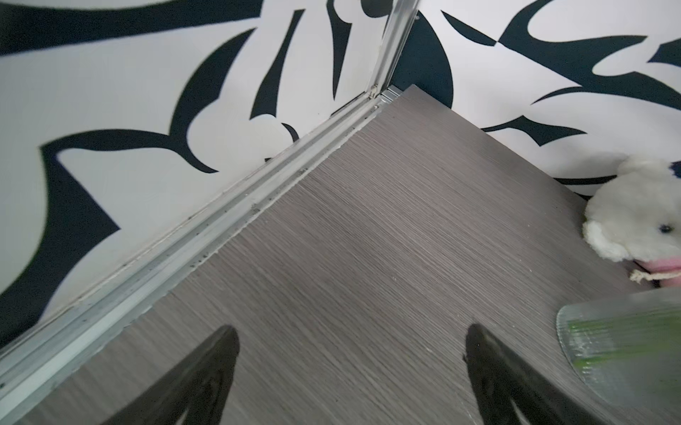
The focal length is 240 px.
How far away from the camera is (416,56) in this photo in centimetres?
45.3

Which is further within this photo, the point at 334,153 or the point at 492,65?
the point at 492,65

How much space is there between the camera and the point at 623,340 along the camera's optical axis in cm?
20.9

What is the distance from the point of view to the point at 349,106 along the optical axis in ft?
1.503

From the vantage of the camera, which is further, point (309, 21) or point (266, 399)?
point (309, 21)

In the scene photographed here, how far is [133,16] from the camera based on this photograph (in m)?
0.142

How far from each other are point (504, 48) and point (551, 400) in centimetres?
47.4

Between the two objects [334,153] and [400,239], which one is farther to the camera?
[334,153]

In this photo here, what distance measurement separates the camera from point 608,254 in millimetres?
339

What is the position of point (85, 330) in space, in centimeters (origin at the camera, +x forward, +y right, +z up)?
(17.4, -19.2, -8.7)

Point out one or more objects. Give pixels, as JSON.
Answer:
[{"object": "clear vase", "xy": [623, 343]}]

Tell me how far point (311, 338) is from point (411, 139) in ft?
1.004

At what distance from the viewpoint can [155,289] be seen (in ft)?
0.656

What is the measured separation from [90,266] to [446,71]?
547mm

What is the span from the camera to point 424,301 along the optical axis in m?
0.233

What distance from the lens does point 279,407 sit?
0.159m

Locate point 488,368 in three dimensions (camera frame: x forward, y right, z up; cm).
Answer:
(7.9, 4.7, -5.1)

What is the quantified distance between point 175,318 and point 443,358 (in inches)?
8.59
